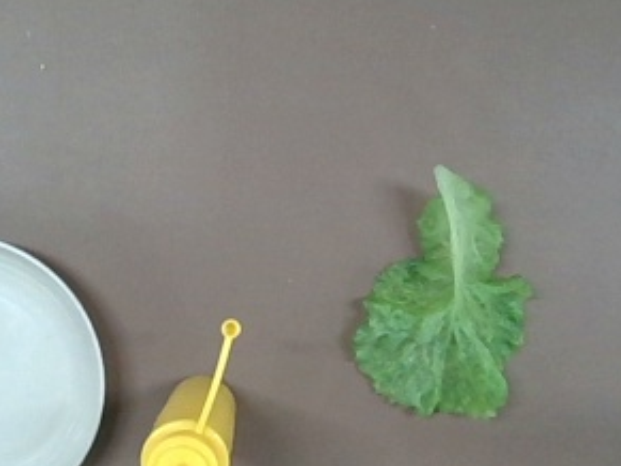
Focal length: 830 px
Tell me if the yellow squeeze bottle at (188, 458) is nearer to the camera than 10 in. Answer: no
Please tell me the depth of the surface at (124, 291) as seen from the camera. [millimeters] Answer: 570 mm
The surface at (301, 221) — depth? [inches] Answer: 22.6 in
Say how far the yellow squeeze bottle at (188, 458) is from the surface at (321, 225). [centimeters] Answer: 20.8 cm
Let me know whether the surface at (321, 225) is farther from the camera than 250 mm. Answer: yes
